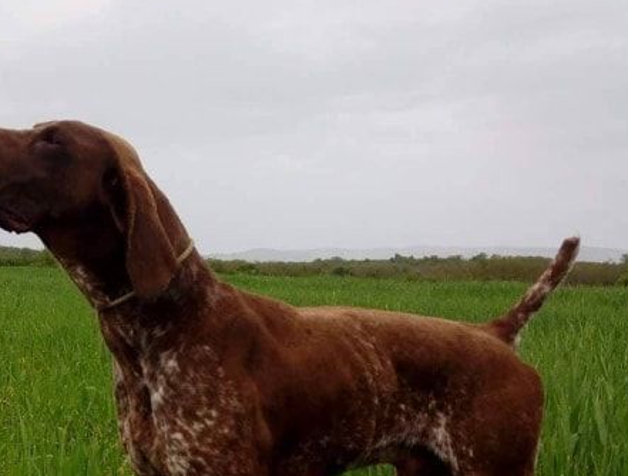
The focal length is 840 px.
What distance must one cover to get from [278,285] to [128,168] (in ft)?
69.4

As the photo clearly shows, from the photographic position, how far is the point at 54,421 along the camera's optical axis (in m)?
4.54

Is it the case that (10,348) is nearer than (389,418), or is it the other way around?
(389,418)

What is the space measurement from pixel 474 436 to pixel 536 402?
9.1 inches

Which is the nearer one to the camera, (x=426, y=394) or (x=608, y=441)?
(x=426, y=394)

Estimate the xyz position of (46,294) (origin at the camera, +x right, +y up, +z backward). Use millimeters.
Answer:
(-5241, -1068, -16001)

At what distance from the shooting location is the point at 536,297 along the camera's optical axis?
3043 mm

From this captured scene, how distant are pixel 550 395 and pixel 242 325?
271 centimetres

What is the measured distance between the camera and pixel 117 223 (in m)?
2.25

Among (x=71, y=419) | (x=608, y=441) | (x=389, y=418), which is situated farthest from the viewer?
(x=71, y=419)

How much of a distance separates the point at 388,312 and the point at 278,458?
2.38ft

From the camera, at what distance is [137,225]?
2.16 m

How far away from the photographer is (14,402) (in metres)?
4.94

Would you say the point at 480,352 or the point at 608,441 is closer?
the point at 480,352

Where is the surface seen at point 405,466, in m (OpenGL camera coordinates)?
(0.30, -0.76, -2.80)

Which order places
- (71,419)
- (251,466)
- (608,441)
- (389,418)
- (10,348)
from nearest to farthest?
(251,466) → (389,418) → (608,441) → (71,419) → (10,348)

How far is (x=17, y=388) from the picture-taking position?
5.27 meters

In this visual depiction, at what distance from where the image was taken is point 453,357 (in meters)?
2.72

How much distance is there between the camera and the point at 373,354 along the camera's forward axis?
2615 mm

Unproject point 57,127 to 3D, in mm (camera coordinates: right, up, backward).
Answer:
(-687, 297, -2242)

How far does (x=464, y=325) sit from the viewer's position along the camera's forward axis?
9.86 feet

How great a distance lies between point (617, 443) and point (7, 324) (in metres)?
7.27

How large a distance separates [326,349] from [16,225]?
0.96m
